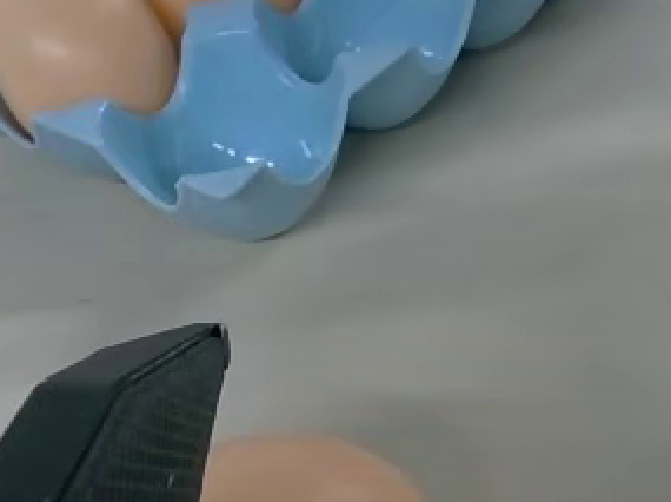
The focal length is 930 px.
Q: So how far away from us is the point at (403, 163) in this picture? Report lengths in centimetres. Reply in plain English.
A: The depth is 23.5 centimeters.
Q: How much further from the camera does the point at (300, 29) appear to be than the point at (380, 498)? Report lengths in centimetres. Reply in plain English.
A: About 10.8 centimeters further away.
Q: Need the farther of the point at (184, 111) and the point at (62, 415) from the camera. Reply in plain English.
A: The point at (184, 111) is further.
Q: How far does the point at (267, 291) sit from the point at (380, 498)? Report lengths in centimetres. Reply in plain English.
A: Around 8.3 centimeters, point to point.
Q: Estimate depth: the point at (422, 208). Report lengths in centimetres. Reply in plain English.
A: It's roughly 21.8 centimeters from the lens.
